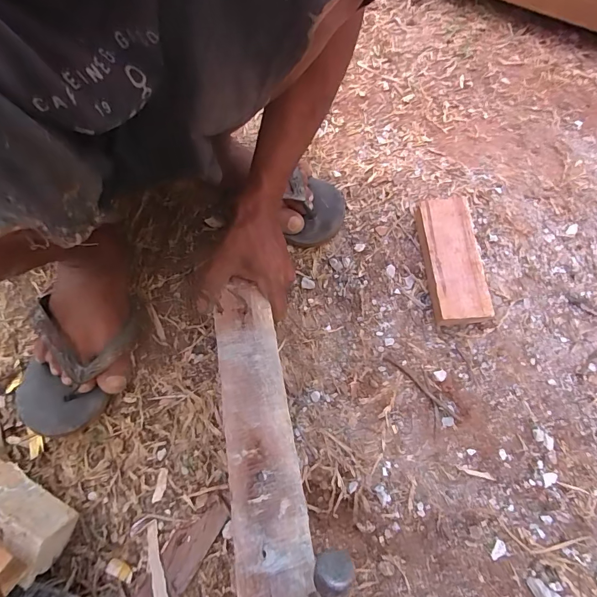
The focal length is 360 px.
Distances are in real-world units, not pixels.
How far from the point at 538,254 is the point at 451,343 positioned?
0.170 metres

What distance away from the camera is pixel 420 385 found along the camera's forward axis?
0.383 meters

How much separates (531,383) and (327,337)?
8.88 inches

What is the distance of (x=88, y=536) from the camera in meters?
0.389

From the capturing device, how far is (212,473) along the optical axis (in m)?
0.393

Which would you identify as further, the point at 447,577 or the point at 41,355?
the point at 41,355

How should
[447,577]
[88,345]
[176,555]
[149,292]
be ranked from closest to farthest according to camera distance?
[447,577], [176,555], [88,345], [149,292]

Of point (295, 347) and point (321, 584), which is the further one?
point (295, 347)

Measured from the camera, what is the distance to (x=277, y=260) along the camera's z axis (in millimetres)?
378

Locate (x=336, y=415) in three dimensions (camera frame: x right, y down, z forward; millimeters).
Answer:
(43, 124, 390)

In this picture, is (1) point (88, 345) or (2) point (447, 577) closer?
(2) point (447, 577)

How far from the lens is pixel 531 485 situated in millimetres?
334

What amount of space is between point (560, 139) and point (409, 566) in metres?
0.584

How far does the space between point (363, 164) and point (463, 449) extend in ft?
1.264

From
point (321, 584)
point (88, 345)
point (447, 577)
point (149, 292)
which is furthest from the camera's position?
point (149, 292)

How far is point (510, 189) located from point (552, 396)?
0.897ft

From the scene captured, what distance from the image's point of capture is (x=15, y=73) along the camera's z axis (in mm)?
170

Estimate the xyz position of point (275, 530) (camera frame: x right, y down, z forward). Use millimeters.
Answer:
(-15, 171, 276)

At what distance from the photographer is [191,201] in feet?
1.721

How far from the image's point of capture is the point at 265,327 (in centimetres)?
36.4

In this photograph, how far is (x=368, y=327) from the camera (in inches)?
16.48

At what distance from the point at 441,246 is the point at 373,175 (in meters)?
0.159

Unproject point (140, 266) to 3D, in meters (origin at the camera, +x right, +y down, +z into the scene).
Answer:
(-0.204, -0.043, 0.500)
